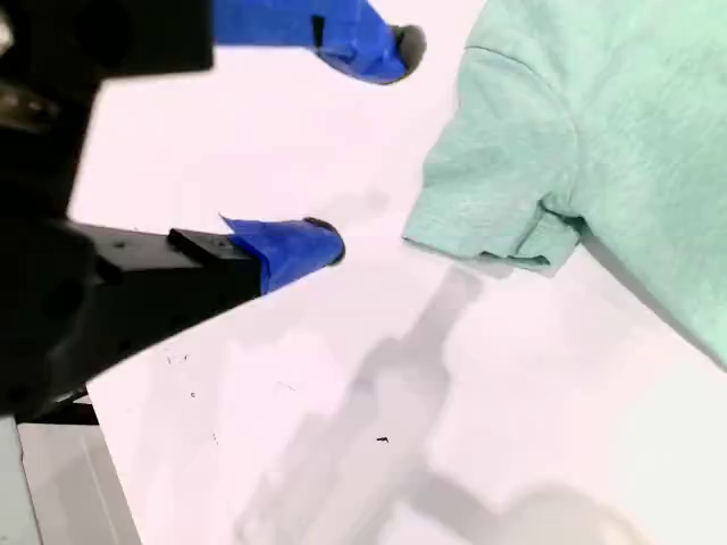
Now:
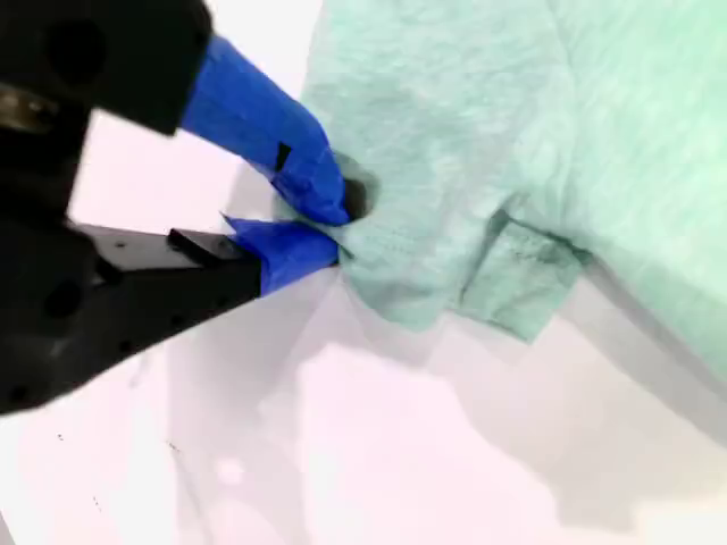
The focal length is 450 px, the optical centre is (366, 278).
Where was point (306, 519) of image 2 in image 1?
[372, 420]
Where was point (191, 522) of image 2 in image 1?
[284, 446]
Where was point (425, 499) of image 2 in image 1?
[447, 386]
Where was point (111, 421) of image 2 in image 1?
[232, 383]
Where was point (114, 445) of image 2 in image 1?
[231, 401]
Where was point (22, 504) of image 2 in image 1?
[133, 464]
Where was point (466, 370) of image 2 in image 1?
[471, 310]
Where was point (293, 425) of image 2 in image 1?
[371, 360]
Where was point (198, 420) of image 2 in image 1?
[303, 371]
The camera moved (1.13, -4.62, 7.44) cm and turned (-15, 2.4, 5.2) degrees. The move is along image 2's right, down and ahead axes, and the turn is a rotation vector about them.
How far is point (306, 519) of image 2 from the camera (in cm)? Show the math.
In image 1: (372, 420)
Lens distortion: small
Corrected for the turn = (372, 420) rotated by (15, -2.4, -5.2) degrees = (360, 298)
Disparity in y = 298 - 519 = -221 px
Pixels from centre = 298 - 278 = 20 px
Depth = (focal length * move down - pixels from centre * move ahead) / disparity = (450 * (-4.62) - 20 * 7.44) / (-221) = (-2079 - 148.8) / (-221) = -2227.8 / (-221) = 10.1 cm
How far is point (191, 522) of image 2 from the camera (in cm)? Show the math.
In image 1: (284, 446)
Lens distortion: small
Corrected for the turn = (284, 446) rotated by (15, -2.4, -5.2) degrees = (280, 329)
Disparity in y = 329 - 522 = -193 px
Pixels from centre = 329 - 278 = 51 px
Depth = (focal length * move down - pixels from centre * move ahead) / disparity = (450 * (-4.62) - 51 * 7.44) / (-193) = (-2079 - 379.44) / (-193) = -2458.44 / (-193) = 12.7 cm
